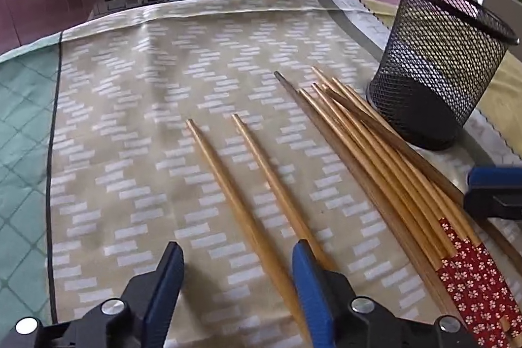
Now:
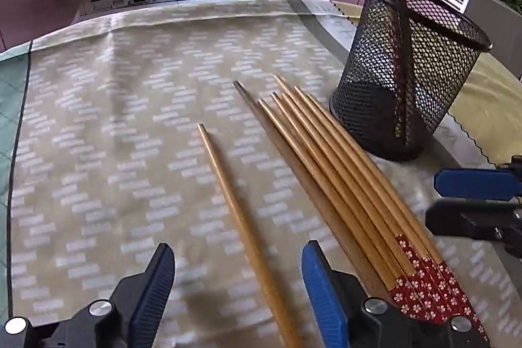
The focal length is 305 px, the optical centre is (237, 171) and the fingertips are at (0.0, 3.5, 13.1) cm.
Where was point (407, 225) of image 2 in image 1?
[447, 208]
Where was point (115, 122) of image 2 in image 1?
[158, 109]
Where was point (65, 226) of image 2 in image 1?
[112, 213]
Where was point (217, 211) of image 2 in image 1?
[271, 196]
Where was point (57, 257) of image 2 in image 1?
[105, 245]
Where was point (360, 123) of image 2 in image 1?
[397, 113]
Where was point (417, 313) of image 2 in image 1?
[462, 292]
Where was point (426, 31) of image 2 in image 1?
[459, 25]
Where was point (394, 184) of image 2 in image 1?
[433, 169]
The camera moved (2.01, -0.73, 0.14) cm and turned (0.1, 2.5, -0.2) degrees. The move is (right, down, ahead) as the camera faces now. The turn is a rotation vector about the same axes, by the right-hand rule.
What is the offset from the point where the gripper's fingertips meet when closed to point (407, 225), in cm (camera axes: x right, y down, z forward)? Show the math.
In image 1: (447, 208)
Lens distortion: too large to triangulate
Depth ≈ 14.6 cm
Right of the camera ≈ 9.3 cm
Down from the camera ≈ 2.9 cm
Offset = (right, down, depth) − fingertips = (9.3, 2.9, 14.6) − (0.0, 3.5, 13.1) = (9.3, -0.6, 1.5) cm
Is that point where the fingertips would close? no
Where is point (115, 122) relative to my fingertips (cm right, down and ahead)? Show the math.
In image 1: (158, 109)
Lens distortion: too large to triangulate
Depth ≈ 18.0 cm
Right of the camera ≈ -7.7 cm
Down from the camera ≈ -3.1 cm
Offset = (right, down, depth) − fingertips = (-7.7, -3.1, 18.0) − (0.0, 3.5, 13.1) = (-7.7, -6.6, 4.9) cm
Is that point where the fingertips would close? no
